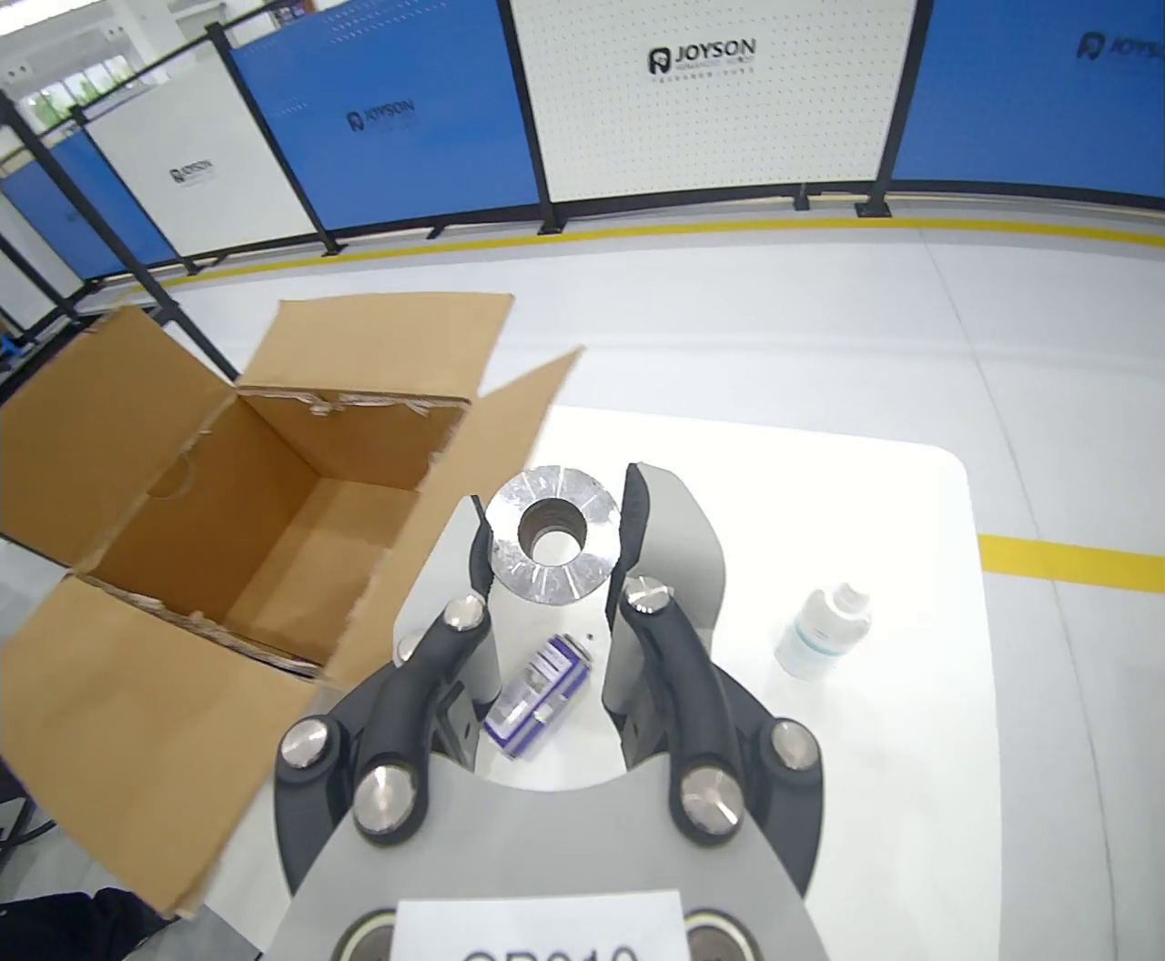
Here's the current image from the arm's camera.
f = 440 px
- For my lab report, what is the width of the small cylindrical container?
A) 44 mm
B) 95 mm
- A
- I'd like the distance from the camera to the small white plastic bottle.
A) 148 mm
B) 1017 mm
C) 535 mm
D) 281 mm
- D
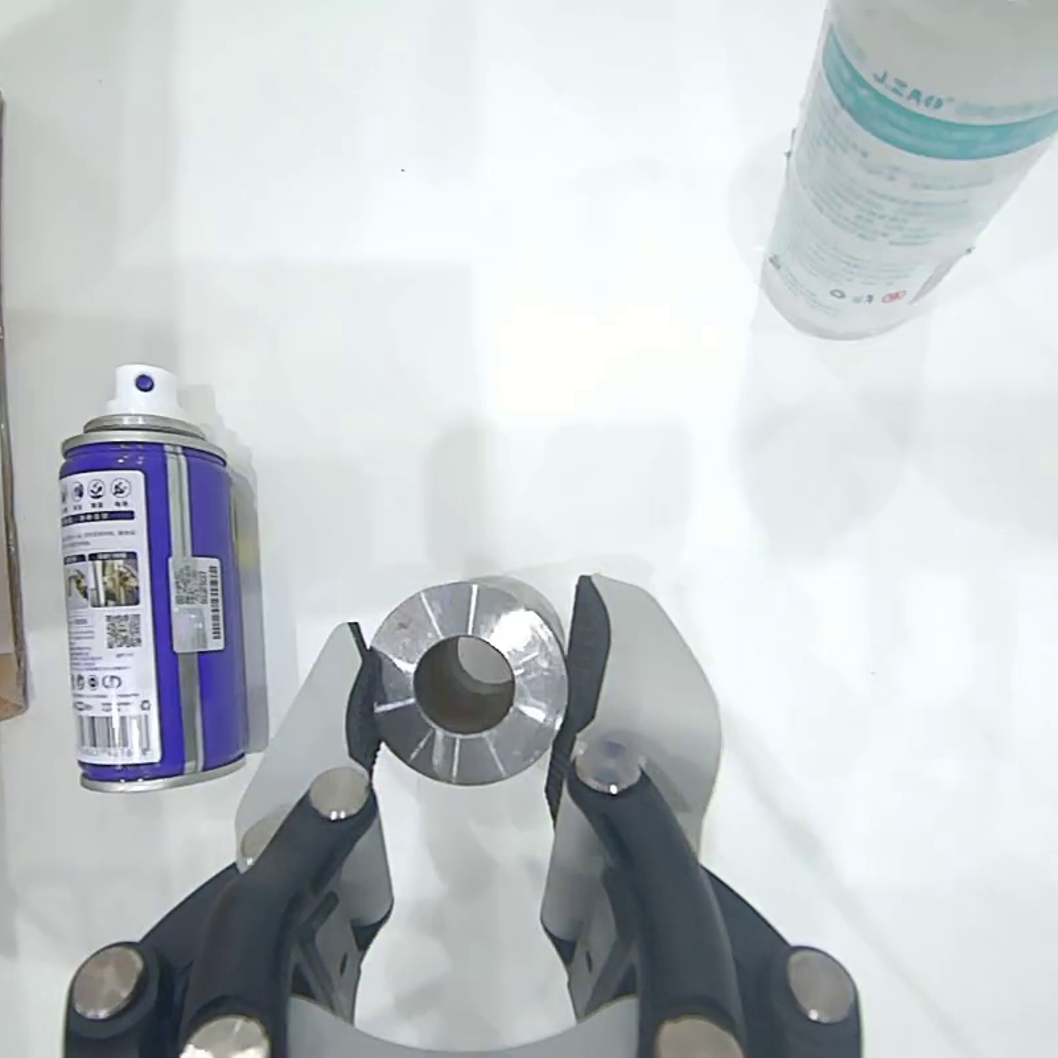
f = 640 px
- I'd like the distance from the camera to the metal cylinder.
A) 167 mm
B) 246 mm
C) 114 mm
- C
